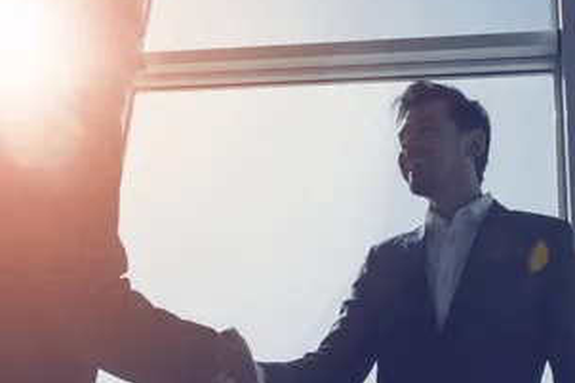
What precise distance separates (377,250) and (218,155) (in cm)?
57

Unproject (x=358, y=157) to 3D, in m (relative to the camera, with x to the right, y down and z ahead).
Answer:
(0.16, -0.08, 2.00)

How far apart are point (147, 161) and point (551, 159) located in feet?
3.07

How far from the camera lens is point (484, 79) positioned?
6.70 ft

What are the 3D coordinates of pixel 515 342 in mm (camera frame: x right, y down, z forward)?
(377, 249, 1429)

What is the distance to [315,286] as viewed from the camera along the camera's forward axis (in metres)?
1.84

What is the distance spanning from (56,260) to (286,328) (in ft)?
2.20

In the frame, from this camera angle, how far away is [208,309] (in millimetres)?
1911

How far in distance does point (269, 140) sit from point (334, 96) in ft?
0.64

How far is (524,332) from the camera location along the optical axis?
1437 mm

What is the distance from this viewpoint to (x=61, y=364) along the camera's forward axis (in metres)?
1.18

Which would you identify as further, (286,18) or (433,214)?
(286,18)

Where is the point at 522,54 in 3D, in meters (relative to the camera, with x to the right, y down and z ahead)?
(0.54, -0.32, 1.98)

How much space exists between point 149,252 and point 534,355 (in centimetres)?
94

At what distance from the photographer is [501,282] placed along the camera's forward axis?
1.48 metres

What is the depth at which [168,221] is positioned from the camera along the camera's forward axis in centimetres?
204

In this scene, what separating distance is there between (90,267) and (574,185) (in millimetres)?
984

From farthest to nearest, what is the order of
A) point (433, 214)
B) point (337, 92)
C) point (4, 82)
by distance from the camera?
point (337, 92) > point (433, 214) > point (4, 82)

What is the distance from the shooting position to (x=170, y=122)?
218 cm

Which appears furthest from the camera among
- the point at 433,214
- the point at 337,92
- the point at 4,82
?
the point at 337,92

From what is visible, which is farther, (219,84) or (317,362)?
(219,84)

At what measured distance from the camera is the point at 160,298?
77.3 inches

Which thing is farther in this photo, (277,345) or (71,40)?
(277,345)
